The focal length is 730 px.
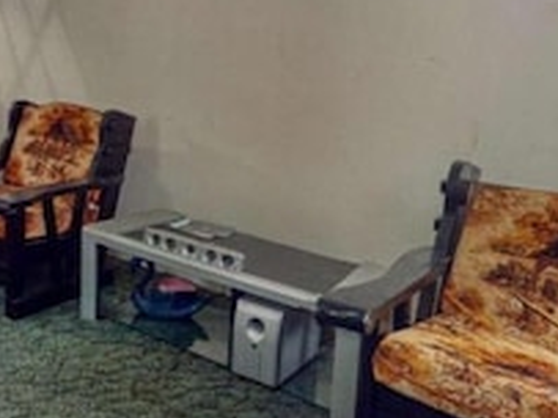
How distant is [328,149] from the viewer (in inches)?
127

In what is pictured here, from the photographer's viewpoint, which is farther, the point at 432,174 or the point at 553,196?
the point at 432,174

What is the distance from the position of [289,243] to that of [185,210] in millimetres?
596

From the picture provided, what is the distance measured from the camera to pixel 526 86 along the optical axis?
2.83 meters

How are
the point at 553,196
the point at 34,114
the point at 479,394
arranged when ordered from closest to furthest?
the point at 479,394
the point at 553,196
the point at 34,114

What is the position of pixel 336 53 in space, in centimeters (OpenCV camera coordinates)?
(21, -64, 312)

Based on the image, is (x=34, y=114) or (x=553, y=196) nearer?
(x=553, y=196)

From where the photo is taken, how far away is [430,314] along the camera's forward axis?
260cm

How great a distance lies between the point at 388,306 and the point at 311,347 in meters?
0.75

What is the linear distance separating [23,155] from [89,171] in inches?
20.2

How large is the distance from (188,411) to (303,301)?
540 millimetres

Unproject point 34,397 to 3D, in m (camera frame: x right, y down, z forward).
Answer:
(-0.85, 0.66, 2.49)

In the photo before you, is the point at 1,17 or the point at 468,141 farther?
the point at 1,17

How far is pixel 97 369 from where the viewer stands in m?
2.74

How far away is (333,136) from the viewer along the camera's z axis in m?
3.19

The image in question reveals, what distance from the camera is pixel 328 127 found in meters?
3.20

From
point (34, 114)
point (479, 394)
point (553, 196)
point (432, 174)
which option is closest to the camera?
point (479, 394)

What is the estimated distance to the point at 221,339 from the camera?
310cm

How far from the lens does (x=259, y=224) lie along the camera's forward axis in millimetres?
3461

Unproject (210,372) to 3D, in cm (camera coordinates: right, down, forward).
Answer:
(-28, 61, 287)

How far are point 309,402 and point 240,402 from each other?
0.78ft

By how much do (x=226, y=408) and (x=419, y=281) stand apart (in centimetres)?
77

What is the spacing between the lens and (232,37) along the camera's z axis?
11.0 ft
